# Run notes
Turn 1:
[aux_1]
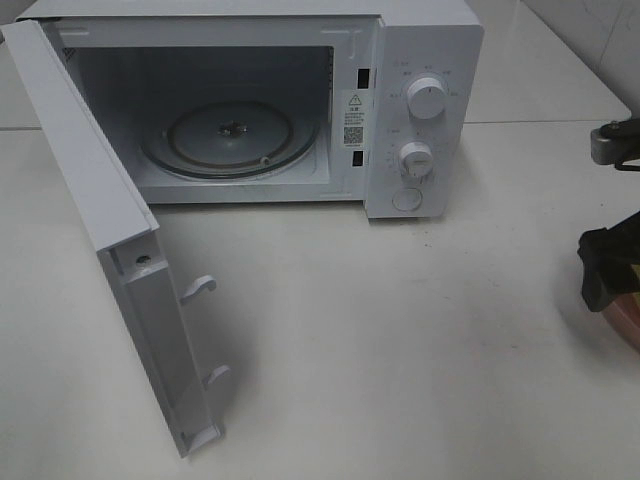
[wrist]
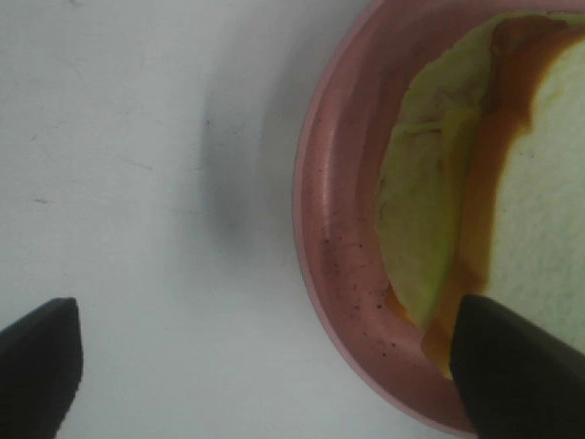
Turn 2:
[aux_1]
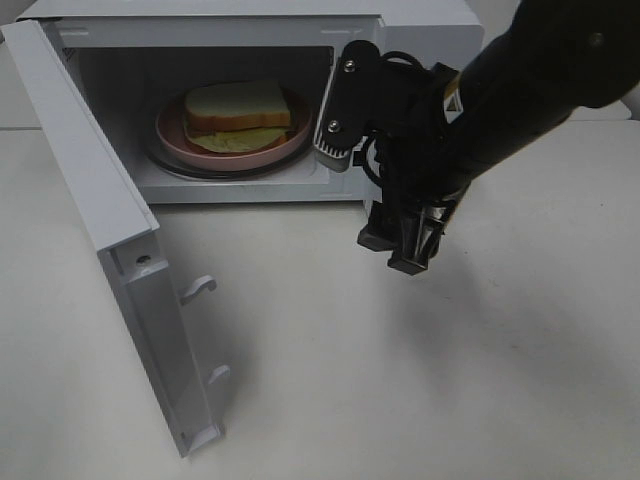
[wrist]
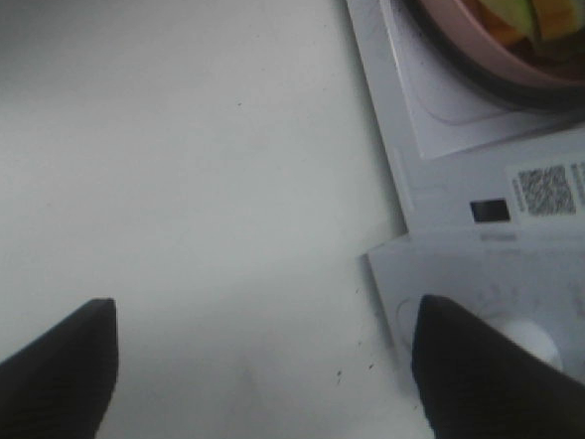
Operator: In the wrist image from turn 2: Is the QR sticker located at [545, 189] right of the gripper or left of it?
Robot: right
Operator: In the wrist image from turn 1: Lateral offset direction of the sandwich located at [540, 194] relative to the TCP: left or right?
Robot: right
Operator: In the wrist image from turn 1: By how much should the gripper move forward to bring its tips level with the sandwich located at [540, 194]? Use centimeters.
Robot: approximately 5.5 centimeters
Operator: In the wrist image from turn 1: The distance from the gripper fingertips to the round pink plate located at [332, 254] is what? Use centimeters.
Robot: approximately 9.7 centimeters
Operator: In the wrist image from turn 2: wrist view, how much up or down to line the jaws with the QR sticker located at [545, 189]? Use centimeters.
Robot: up 1.0 centimeters
